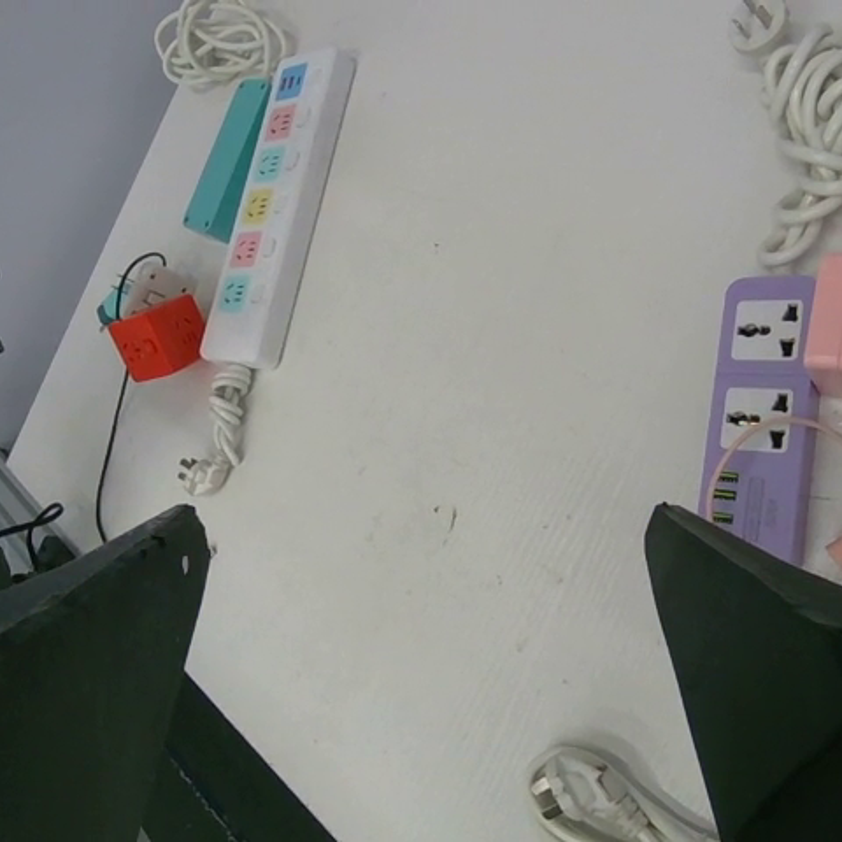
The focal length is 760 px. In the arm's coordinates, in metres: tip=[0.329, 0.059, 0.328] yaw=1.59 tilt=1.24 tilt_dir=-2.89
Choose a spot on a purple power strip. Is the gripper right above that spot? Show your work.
Purple power strip: at (762, 385)
Going straight down, the gripper lands at: (764, 601)
Error right in the picture ≈ 0.017 m
Error up in the picture ≈ 0.109 m
Picture right, in the arm's axes = (cos(yaw), sin(yaw)) = (cos(1.59), sin(1.59)) = (-0.019, 1.000)
Picture up, in the arm's axes = (-sin(yaw), cos(yaw)) = (-1.000, -0.019)
Move = error right × picture right + error up × picture up = 0.017 × (-0.019, 1.000) + 0.109 × (-1.000, -0.019) = (-0.109, 0.015) m
Target = tip + move = (0.329, 0.059) + (-0.109, 0.015) = (0.220, 0.074) m
Length of the move = √((-0.109)² + 0.015²) = 0.110 m
Lined up (within 0.02 m)? 0.110 ≥ 0.02, so no
